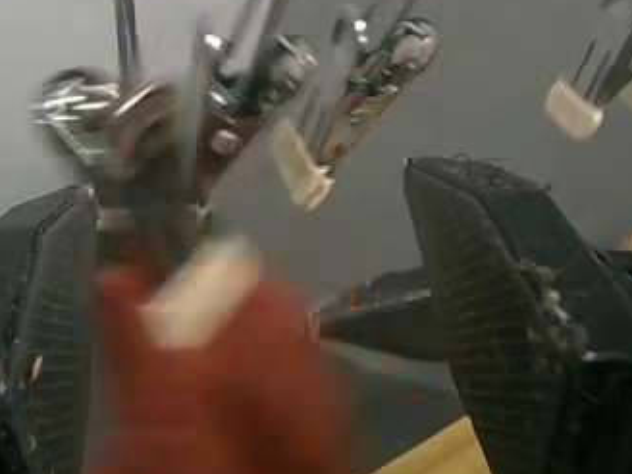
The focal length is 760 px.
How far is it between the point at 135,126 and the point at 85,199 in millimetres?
29

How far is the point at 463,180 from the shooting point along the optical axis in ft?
0.315

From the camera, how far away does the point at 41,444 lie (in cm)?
6.9

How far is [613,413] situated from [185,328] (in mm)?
71

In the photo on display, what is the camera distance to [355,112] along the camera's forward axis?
0.162 m

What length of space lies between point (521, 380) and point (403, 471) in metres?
0.328

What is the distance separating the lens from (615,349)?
0.072m

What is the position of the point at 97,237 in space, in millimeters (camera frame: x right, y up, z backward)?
(-35, 0, -120)

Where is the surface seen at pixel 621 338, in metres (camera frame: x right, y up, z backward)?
(0.027, -0.009, -0.073)

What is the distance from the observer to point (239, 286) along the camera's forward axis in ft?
0.427

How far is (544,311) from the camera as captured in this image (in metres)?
0.075

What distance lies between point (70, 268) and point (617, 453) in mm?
58

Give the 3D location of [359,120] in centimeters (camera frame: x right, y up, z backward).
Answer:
(0.9, 2.5, -16.4)

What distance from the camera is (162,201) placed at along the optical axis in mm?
136

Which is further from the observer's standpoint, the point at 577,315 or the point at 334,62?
the point at 334,62

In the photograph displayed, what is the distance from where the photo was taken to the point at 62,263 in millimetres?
84

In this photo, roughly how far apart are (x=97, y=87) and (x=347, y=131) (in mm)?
55

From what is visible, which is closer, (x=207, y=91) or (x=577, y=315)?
(x=577, y=315)

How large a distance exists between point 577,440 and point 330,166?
0.102m

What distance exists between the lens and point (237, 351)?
0.414 feet
